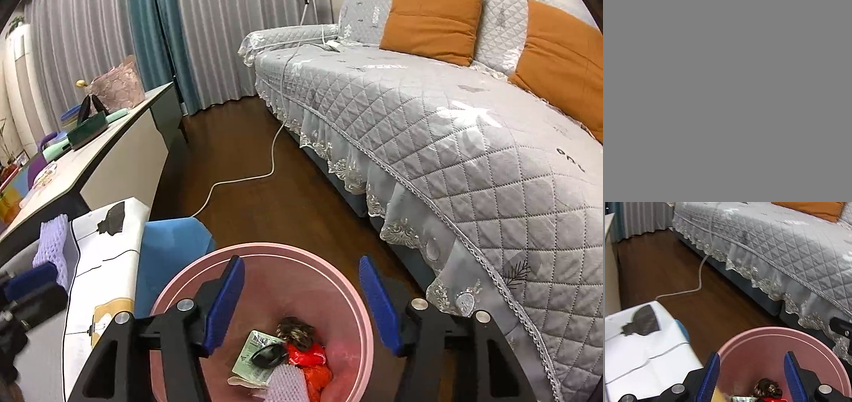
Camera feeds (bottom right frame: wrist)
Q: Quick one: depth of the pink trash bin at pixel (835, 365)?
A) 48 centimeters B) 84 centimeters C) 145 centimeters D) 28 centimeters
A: D
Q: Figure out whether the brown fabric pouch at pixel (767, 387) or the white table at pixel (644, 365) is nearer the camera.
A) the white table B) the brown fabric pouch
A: A
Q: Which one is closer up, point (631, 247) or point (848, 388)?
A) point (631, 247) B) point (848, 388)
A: B
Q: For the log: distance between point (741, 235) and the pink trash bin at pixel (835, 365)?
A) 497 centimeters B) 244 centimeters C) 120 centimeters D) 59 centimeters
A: D
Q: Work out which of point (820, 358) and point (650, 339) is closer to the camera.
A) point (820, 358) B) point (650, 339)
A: B
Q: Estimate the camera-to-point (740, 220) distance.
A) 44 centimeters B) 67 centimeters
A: B
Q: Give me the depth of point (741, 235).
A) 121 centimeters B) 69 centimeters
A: B
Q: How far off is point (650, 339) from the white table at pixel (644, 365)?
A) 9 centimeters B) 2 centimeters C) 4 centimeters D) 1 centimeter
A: C
